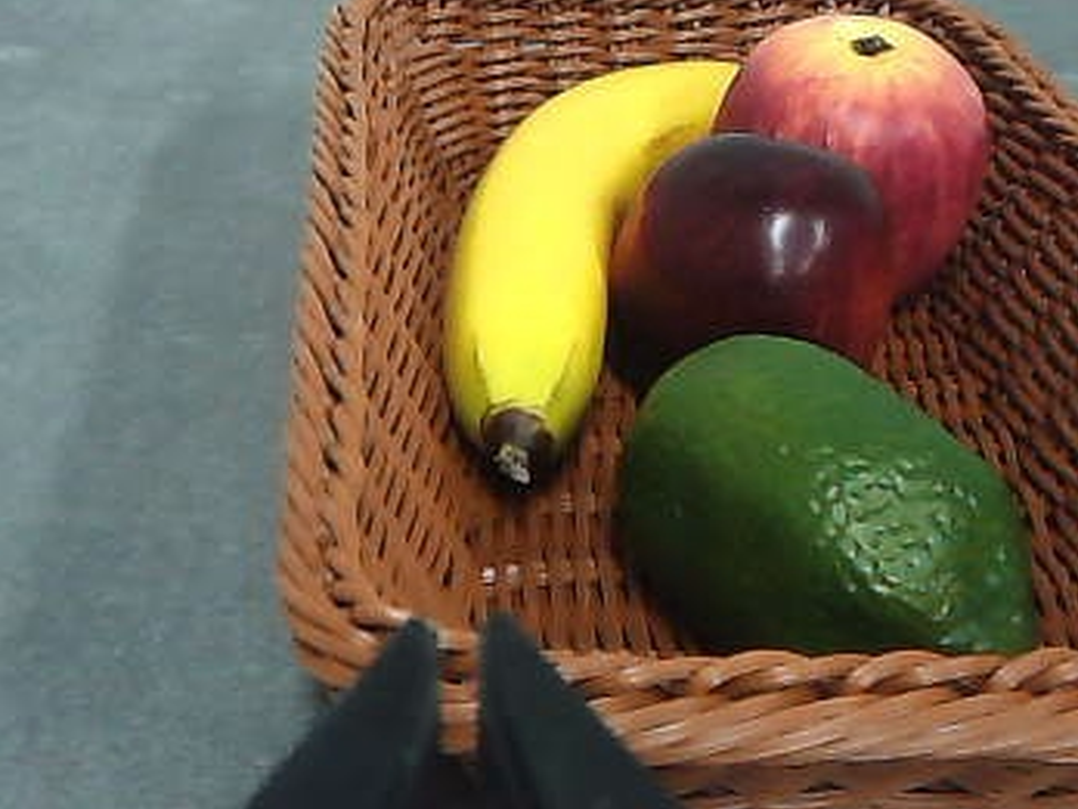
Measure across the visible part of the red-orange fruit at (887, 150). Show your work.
Physical span ≈ 6.7 cm
Opposite edges: (776, 31), (962, 231)
Span in pixels = √((962 - 776)² + (231 - 31)²) = 273 px
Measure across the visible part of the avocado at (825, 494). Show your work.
Physical span ≈ 7.1 cm
Opposite edges: (621, 494), (1014, 494)
Span in pixels = 1014 - 621 = 393 px
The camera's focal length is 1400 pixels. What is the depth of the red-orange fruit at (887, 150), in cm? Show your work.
Depth = focal length × physical span / span in pixels = 1400 × 6.7 / 273 = 34.4 cm
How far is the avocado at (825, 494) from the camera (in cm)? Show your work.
Depth = focal length × physical span / span in pixels = 1400 × 7.1 / 393 = 25.3 cm
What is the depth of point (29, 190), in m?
0.429
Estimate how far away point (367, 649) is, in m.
0.191
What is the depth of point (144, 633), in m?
0.279
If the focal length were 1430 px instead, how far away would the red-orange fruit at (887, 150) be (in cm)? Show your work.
Depth = focal length × physical span / span in pixels = 1430 × 6.7 / 273 = 35.1 cm
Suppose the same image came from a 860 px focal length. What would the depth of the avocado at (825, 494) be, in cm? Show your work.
Depth = focal length × physical span / span in pixels = 860 × 7.1 / 393 = 15.5 cm
